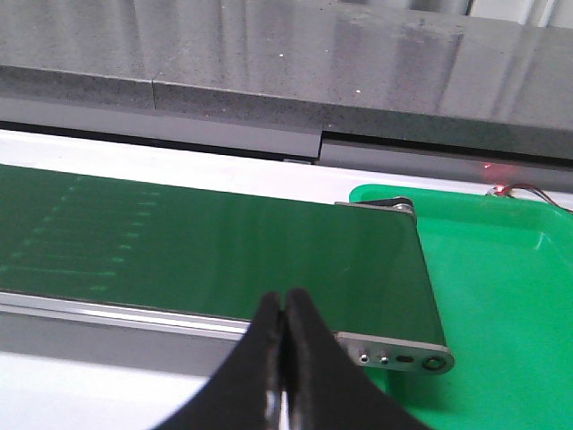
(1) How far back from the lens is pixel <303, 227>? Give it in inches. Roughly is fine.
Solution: approx. 15 in
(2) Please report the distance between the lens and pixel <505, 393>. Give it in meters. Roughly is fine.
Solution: approx. 0.35 m
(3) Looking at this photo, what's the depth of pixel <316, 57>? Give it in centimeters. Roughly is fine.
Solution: approx. 70 cm
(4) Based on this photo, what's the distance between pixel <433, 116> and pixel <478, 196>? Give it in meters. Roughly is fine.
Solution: approx. 0.11 m
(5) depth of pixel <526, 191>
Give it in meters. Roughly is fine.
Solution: approx. 0.60 m
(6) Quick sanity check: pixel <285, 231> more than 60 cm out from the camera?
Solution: nope
